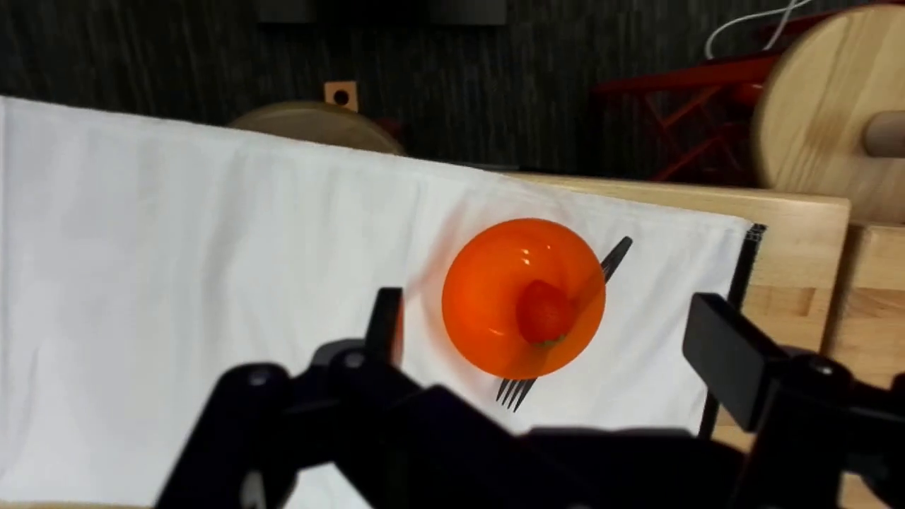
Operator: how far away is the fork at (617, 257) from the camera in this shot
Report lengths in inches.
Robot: Roughly 16.4 inches.
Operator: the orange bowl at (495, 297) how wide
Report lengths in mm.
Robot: Roughly 123 millimetres.
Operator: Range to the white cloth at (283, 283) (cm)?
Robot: Roughly 39.4 centimetres.
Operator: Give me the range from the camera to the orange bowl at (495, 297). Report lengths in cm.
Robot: Roughly 39.7 centimetres.
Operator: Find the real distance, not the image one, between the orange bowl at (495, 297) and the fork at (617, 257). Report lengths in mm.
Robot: Roughly 107 millimetres.
